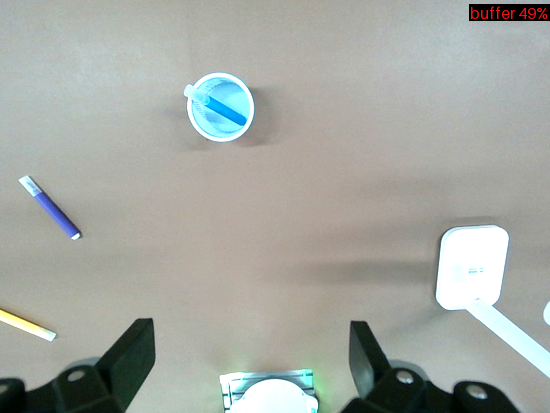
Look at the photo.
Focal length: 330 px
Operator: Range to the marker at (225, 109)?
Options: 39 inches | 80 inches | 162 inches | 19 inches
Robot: 19 inches
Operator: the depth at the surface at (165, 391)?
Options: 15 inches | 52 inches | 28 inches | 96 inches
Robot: 28 inches
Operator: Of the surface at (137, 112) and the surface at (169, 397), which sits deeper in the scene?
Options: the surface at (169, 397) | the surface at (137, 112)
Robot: the surface at (169, 397)
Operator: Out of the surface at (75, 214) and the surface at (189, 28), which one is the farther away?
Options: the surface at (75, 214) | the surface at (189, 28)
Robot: the surface at (75, 214)
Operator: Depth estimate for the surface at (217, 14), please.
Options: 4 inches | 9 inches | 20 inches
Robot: 20 inches
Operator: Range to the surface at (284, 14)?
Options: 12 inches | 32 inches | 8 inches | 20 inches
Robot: 20 inches
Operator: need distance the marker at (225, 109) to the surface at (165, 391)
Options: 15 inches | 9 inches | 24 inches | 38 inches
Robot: 24 inches
